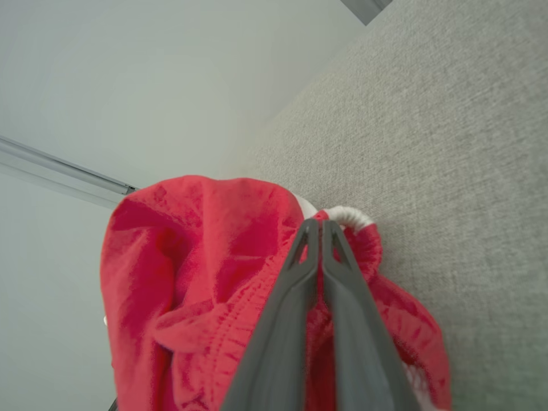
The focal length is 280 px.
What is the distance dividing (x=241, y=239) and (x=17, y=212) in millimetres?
1104

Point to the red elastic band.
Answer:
(318, 227)

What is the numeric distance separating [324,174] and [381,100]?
0.056 m

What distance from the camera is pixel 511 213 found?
0.080 m

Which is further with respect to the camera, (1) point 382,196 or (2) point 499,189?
(1) point 382,196

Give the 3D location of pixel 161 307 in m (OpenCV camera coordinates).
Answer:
(-0.056, 0.052, 0.151)

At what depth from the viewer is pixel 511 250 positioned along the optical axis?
3.03 inches

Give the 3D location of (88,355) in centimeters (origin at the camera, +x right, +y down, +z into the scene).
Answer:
(-56.7, 46.4, 92.8)

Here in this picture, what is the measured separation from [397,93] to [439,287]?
0.354 ft

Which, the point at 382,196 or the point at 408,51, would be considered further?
the point at 408,51

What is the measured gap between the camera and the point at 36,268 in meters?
0.942

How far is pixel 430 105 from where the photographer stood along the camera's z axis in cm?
12.5

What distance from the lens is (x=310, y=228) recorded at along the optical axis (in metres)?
0.097

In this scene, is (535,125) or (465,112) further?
(465,112)

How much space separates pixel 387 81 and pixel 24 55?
875mm

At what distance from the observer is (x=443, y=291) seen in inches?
3.57

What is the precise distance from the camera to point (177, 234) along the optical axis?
0.578 feet

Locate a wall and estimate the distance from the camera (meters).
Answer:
(87,85), 0.743 meters

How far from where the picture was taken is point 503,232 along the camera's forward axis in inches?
3.17
